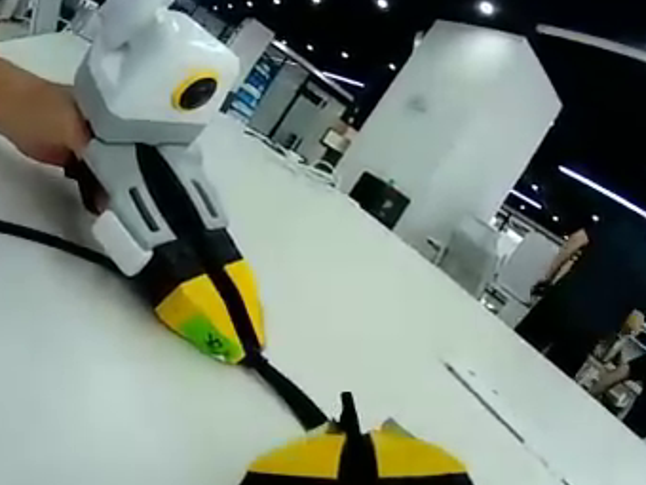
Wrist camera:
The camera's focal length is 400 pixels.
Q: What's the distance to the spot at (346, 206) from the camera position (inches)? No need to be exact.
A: From where the picture was taken, the spot at (346, 206) is about 45 in away.
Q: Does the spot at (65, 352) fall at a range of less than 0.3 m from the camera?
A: yes
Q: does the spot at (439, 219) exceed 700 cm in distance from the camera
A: no
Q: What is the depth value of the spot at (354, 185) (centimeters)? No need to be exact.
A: Along the camera's viewing axis, the spot at (354, 185) is 299 cm out.
